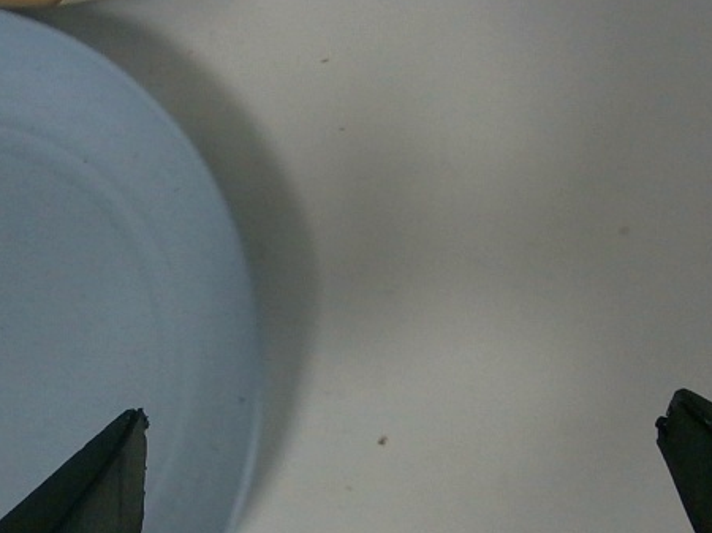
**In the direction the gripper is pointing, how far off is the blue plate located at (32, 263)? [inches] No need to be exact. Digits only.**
4

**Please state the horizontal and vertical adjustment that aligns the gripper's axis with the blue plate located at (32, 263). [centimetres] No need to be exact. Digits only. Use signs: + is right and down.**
(-10, 3)

